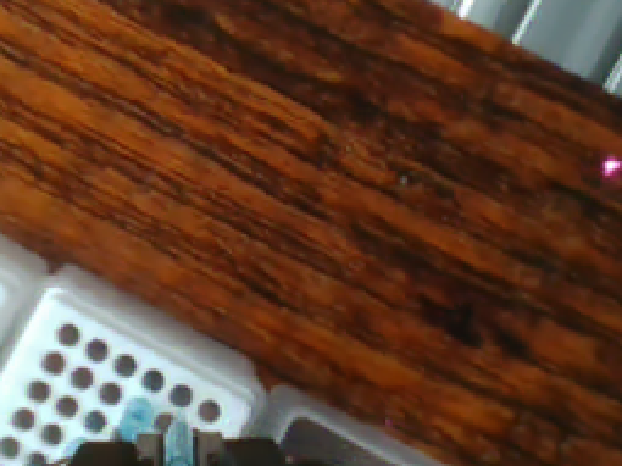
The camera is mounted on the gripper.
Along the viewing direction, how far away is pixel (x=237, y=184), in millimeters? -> 435 mm.
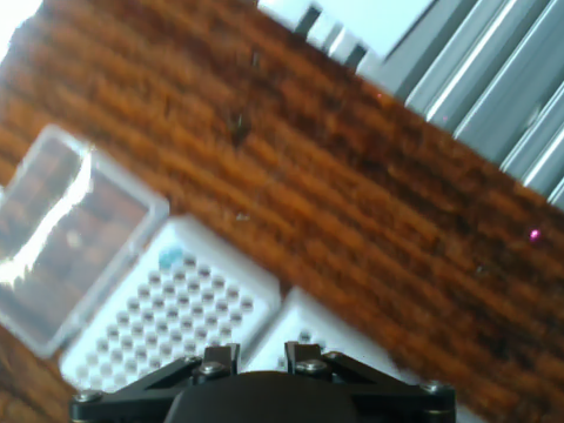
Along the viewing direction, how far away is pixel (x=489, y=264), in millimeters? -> 366 mm.
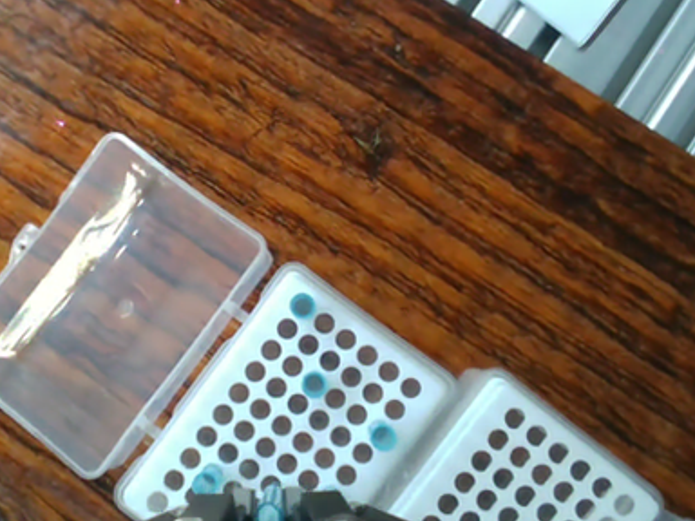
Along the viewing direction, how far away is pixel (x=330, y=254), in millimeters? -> 379 mm.
